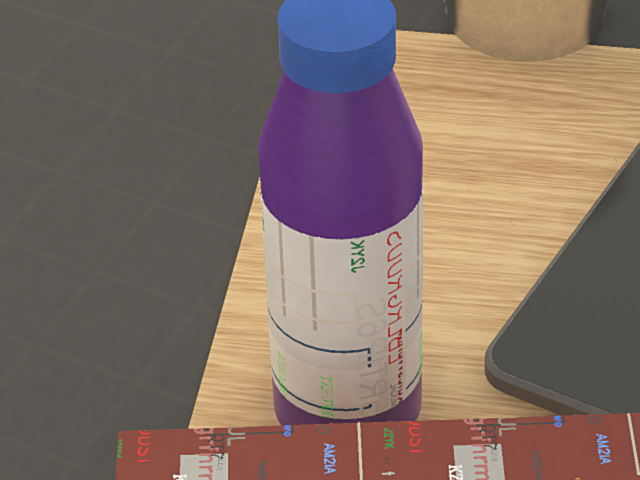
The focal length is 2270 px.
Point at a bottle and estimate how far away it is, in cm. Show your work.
Location: (342, 220)
Endpoints: (262, 212), (422, 212)
Size in the image = 422 - 262 = 160 px
True size: about 4.3 cm
Depth = focal length * true size / size in the image = 2270 * 4.3 / 160 = 61.0 cm
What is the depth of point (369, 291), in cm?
61.2
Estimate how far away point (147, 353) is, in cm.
68.9
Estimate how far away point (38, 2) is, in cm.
82.5
